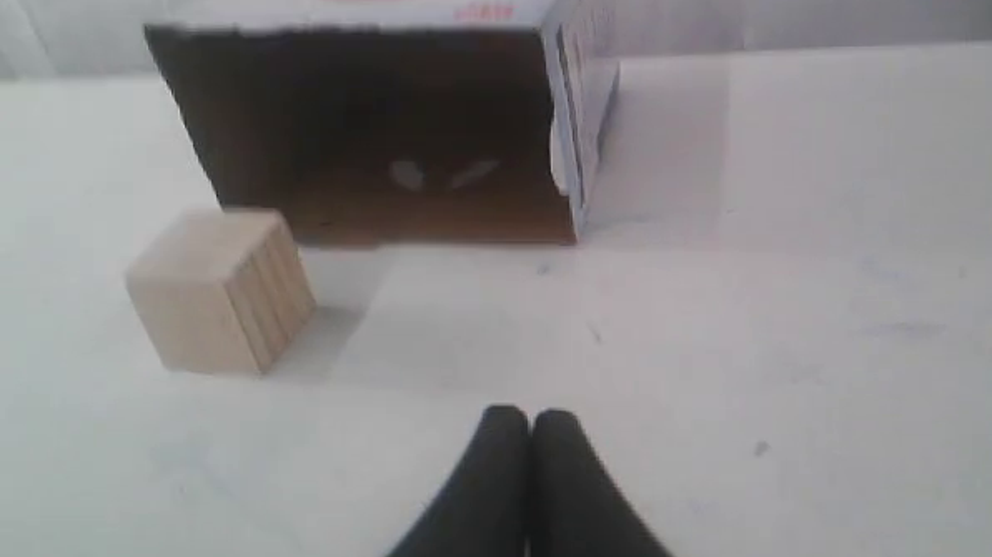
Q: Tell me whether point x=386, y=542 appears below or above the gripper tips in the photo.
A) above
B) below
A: B) below
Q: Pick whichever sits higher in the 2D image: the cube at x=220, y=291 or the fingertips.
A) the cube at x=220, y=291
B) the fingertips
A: A) the cube at x=220, y=291
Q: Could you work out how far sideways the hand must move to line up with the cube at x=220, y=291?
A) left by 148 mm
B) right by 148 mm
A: A) left by 148 mm
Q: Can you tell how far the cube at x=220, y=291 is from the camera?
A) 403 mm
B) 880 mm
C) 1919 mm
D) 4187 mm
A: A) 403 mm
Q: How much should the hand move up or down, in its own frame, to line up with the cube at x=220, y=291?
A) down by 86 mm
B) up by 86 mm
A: A) down by 86 mm
